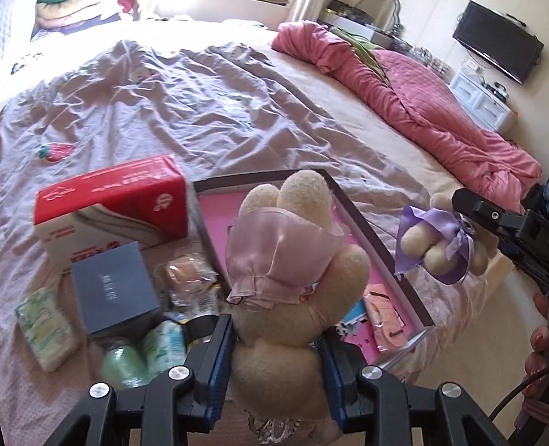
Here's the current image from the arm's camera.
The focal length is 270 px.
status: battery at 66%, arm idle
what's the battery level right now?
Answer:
the battery is at 66%.
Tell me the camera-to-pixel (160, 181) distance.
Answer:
around 26.7 centimeters
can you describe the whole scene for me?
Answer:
a black gripper is holding a cream plush toy with a pink fabric piece over a bed with a rumpled greyish-lilac cover. on the bed there's a red and white box, a grey-blue box, some small packaged items and an open black box with a pink inside. another plush with a purple ribbon is off to the right, near a rolled-up pink cloth.
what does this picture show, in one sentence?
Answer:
a gripper holding a cream stuffed toy above a bed with boxes and small items spread out on it.
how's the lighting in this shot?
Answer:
bright, a bit washed out at the top
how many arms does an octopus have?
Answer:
an octopus has eight arms.
